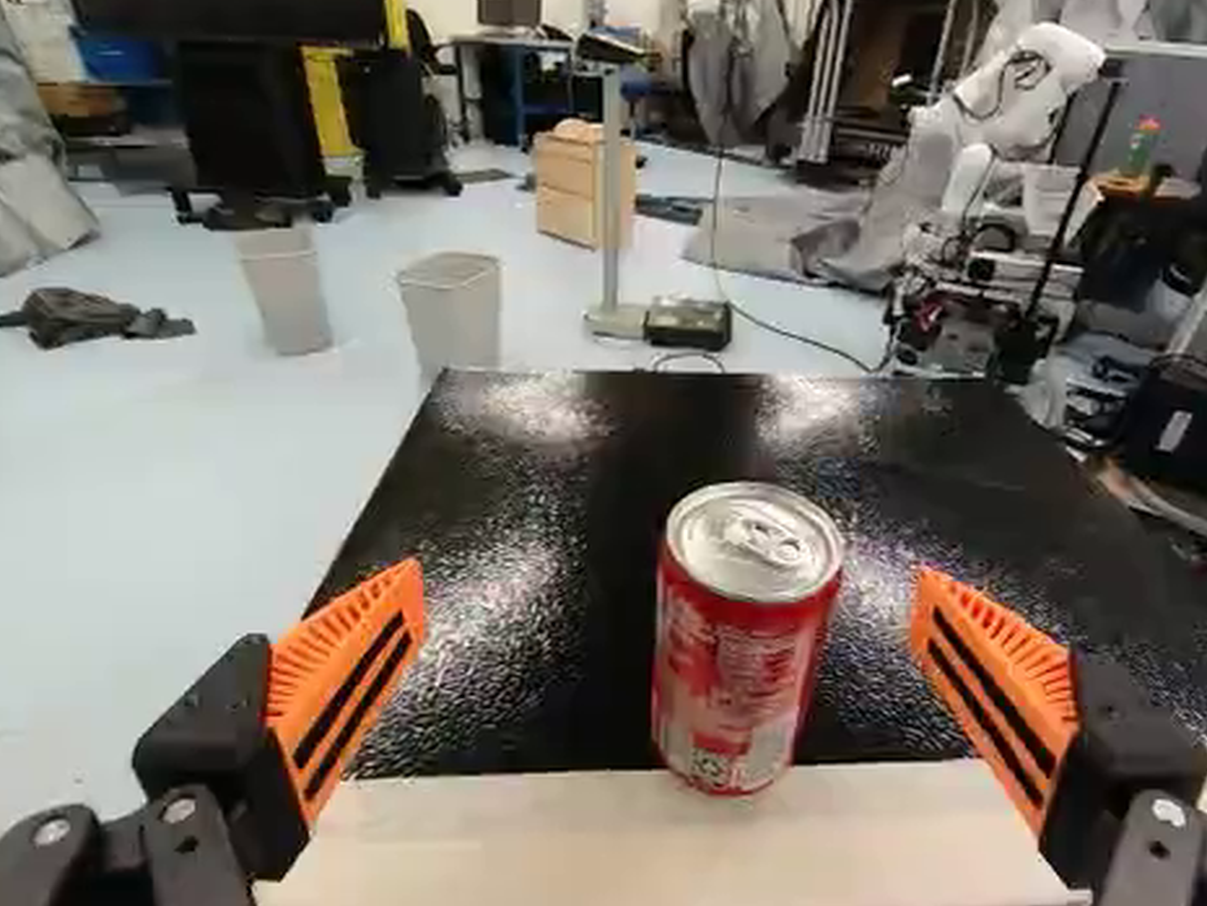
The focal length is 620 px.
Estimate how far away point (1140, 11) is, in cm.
300.6
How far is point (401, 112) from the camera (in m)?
4.267
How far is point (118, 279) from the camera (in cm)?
279.6
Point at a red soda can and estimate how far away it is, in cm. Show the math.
Location: (743, 663)
Edges: (657, 619), (819, 659)
Size in pixels = √((819 - 657)² + (659 - 619)²) = 167 px
Real size ≈ 5.3 cm
Distance from the camera = focal length · real size / size in pixels = 620 · 5.3 / 167 = 19.7 cm
